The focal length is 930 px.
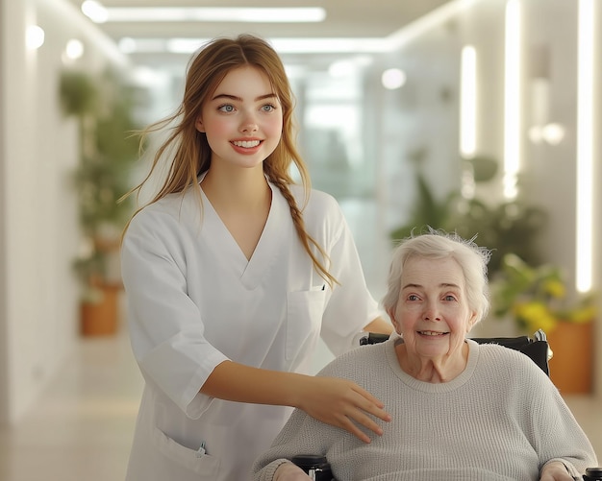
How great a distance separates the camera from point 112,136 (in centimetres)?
791

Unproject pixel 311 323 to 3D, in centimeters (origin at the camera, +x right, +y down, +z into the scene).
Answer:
(2, 20, 220)

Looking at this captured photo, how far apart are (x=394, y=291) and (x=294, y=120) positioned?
0.59 m

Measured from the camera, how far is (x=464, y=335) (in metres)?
2.03

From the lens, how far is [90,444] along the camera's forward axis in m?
4.66

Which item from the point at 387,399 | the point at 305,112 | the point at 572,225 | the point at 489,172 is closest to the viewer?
the point at 387,399

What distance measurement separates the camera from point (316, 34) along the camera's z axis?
8.68 m

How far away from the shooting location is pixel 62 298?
7.12 metres

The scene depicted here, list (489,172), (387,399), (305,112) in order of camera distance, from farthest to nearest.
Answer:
1. (305,112)
2. (489,172)
3. (387,399)

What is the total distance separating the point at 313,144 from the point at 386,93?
2.83 feet

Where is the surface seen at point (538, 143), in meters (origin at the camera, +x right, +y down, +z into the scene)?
(1.65, -0.68, 6.50)

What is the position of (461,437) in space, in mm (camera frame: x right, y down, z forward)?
(330, 406, 1921)

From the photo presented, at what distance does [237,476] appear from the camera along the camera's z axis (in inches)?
85.4

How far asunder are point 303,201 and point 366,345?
385mm

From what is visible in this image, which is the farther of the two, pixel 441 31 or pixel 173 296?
pixel 441 31

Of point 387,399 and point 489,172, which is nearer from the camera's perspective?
point 387,399

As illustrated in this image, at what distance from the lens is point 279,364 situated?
219cm

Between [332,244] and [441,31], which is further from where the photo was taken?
[441,31]

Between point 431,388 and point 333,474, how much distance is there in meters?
0.28

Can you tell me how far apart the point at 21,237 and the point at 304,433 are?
383cm

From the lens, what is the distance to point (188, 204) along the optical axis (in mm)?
2145

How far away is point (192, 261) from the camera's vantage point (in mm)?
2098

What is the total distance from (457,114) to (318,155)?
1.33 m
